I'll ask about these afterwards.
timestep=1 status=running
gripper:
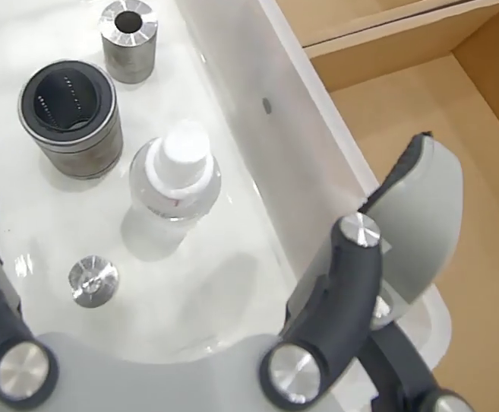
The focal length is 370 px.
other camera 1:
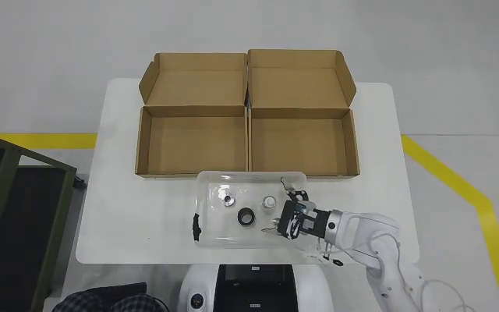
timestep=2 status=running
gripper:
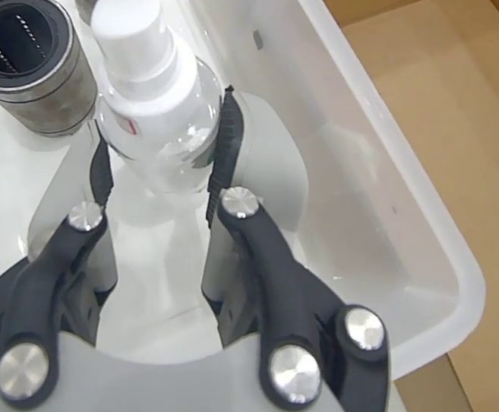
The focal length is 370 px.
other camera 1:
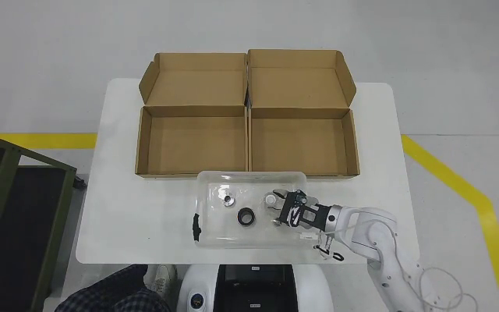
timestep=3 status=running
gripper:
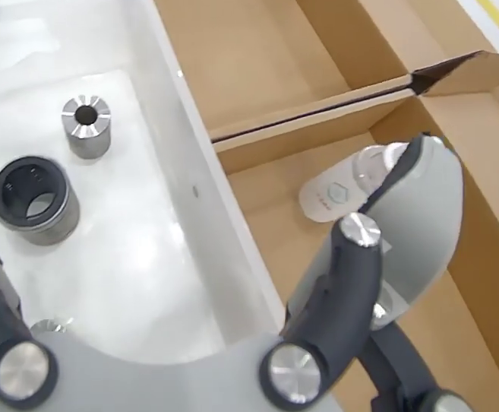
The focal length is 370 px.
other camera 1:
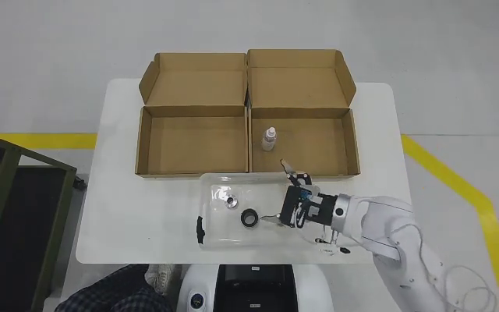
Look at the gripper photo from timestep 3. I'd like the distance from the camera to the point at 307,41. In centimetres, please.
40.0cm
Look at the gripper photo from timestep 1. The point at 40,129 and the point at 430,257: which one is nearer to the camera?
the point at 430,257
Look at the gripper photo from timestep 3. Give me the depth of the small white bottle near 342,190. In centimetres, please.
28.4cm
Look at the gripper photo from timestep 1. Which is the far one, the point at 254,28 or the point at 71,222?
the point at 71,222
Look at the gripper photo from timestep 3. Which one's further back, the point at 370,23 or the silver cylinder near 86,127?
the point at 370,23
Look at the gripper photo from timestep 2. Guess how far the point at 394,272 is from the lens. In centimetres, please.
16.1cm
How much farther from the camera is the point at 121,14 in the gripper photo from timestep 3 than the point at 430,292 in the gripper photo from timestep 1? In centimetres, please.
9.1cm
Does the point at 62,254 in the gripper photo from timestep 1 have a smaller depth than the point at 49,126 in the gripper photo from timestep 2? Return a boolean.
false
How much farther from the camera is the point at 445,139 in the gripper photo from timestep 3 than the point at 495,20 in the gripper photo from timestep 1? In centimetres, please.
4.6cm
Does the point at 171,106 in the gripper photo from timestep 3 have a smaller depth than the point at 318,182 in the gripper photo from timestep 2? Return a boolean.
false
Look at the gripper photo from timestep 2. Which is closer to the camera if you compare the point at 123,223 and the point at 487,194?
the point at 123,223
